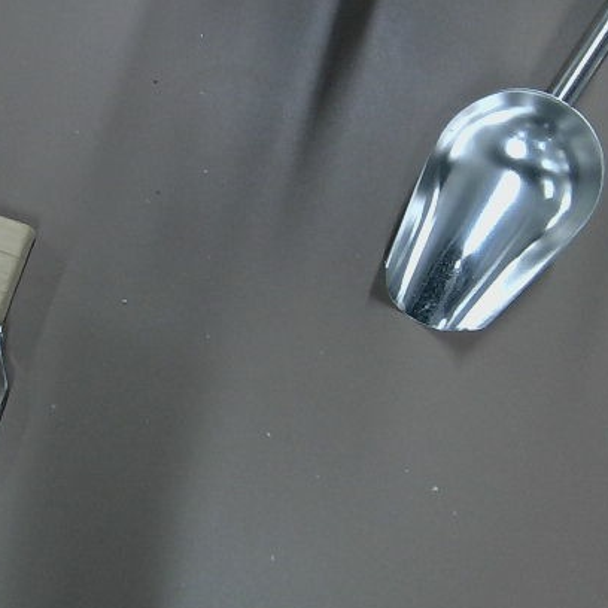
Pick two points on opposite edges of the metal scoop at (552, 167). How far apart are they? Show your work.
Actual size ≈ 9.3 cm
Endpoints: (480, 100), (595, 206)
Apparent size = √((595 − 480)² + (206 − 100)²) = 156 px
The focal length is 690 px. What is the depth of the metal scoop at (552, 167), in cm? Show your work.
Depth = focal length × actual size ÷ apparent size = 690 × 9.3 ÷ 156 = 41.1 cm
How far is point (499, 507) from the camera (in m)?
0.40
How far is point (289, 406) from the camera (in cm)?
40.9
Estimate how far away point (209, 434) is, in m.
0.41
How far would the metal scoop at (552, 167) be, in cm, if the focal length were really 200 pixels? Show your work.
Depth = focal length × actual size ÷ apparent size = 200 × 9.3 ÷ 156 = 11.9 cm
